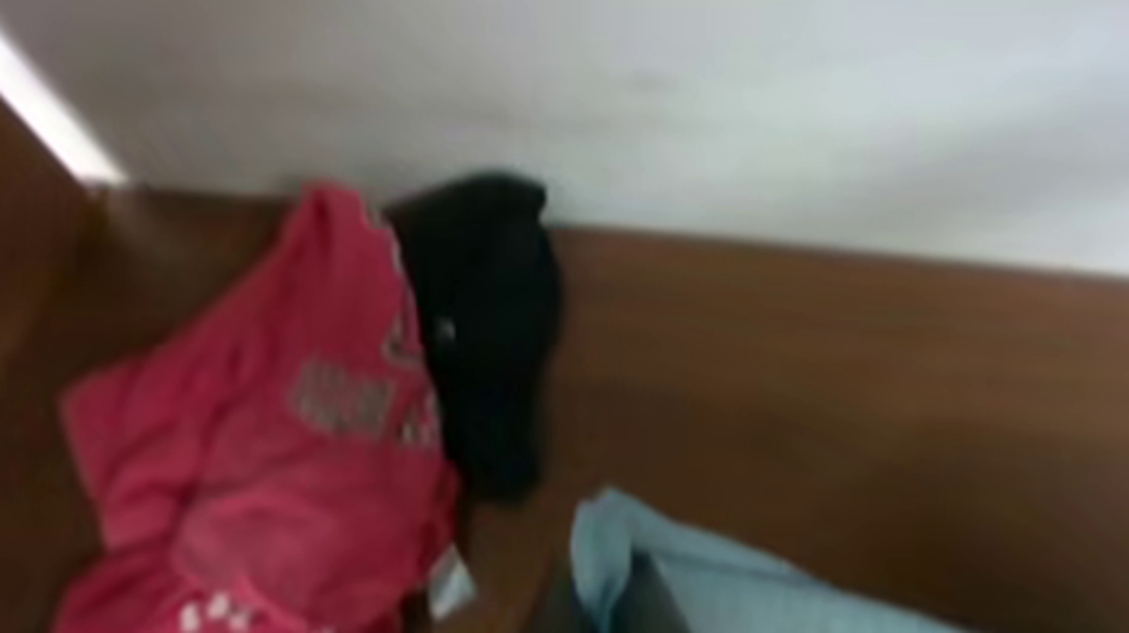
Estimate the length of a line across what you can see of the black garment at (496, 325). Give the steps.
True size ~ 25.4 cm
Endpoints: (460, 181), (535, 482)
Apparent size = sqrt((535 - 460)**2 + (482 - 181)**2) = 310 px
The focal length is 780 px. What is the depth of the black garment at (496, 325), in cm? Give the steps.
Distance from the camera = focal length * true size / apparent size = 780 * 25.4 / 310 = 63.9 cm
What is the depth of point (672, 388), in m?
0.612
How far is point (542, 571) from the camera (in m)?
0.544
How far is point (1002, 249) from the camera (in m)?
0.646
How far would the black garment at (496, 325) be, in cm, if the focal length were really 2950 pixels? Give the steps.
Distance from the camera = focal length * true size / apparent size = 2950 * 25.4 / 310 = 241.7 cm
